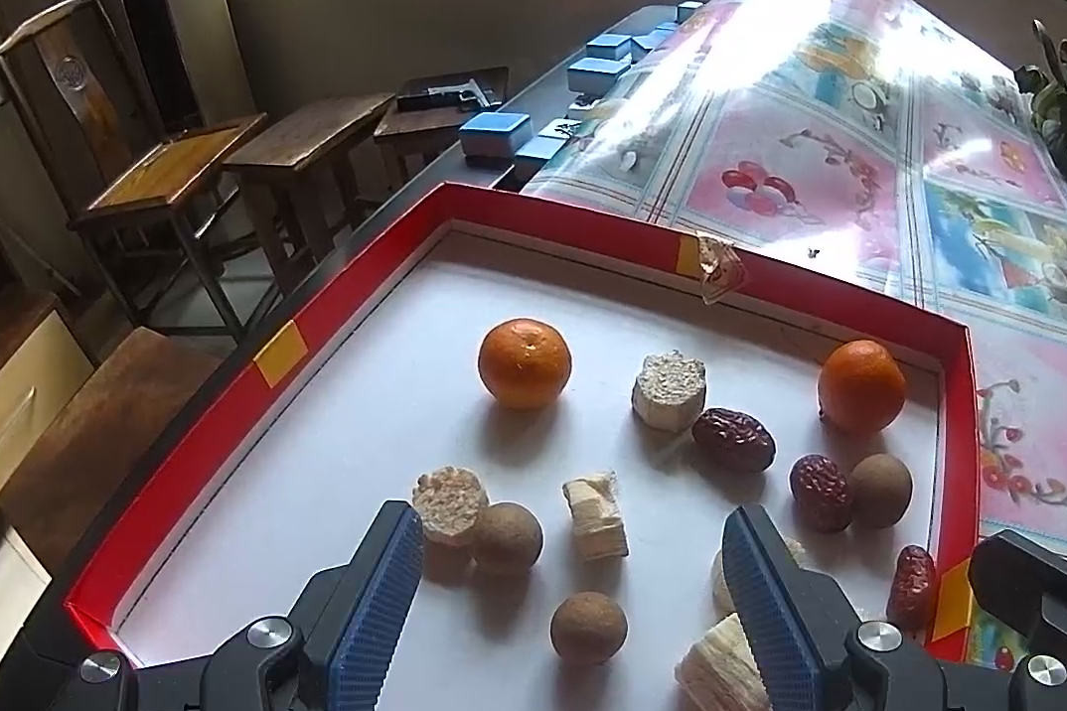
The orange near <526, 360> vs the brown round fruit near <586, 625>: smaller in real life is the brown round fruit.
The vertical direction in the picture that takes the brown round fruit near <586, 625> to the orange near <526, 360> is up.
